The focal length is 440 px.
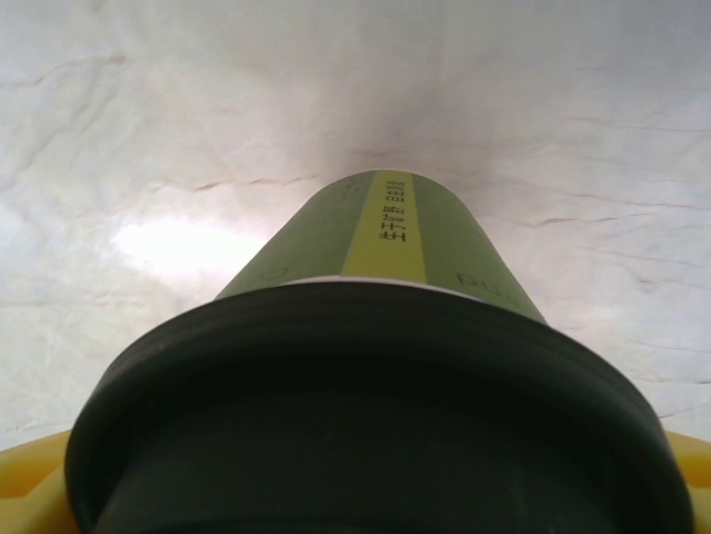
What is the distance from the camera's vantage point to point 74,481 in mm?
65

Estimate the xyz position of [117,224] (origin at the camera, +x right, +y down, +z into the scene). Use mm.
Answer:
(-103, -19, 191)

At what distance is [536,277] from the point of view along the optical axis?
7.21 inches

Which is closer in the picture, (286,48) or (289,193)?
(286,48)

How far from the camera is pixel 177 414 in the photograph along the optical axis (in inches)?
2.08

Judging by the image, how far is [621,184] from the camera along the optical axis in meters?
0.16

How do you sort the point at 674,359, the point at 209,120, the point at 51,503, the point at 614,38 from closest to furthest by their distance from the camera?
the point at 51,503
the point at 614,38
the point at 209,120
the point at 674,359

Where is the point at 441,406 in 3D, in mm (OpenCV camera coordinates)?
(10, 14, 45)

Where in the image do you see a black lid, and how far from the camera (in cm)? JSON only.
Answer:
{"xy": [378, 412], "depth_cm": 4.4}

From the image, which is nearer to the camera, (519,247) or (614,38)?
(614,38)

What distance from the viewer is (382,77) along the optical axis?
0.15 meters

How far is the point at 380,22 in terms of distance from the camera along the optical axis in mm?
146

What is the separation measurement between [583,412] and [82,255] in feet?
0.70

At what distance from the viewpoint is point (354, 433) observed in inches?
1.68

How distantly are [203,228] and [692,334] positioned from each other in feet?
0.71

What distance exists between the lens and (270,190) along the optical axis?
0.581 ft

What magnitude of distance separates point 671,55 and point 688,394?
15.3 cm
